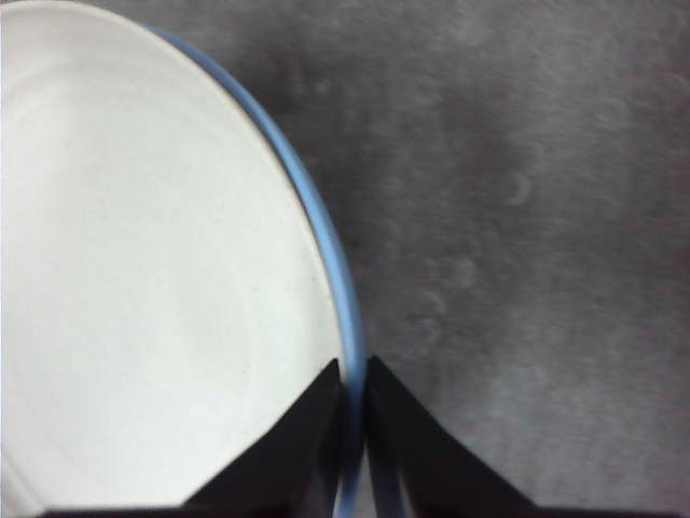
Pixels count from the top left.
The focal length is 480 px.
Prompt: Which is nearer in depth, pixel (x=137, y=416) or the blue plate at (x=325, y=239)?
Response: The blue plate at (x=325, y=239)

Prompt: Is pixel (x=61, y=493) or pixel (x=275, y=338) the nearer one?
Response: Pixel (x=275, y=338)

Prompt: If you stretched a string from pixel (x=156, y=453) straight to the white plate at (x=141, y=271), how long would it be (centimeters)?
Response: 6.4 cm

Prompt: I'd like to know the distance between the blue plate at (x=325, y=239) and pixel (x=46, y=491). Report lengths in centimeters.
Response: 16.1 cm

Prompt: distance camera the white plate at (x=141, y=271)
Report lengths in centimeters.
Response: 16.8 cm

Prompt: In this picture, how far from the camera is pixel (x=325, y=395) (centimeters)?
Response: 10.0 cm

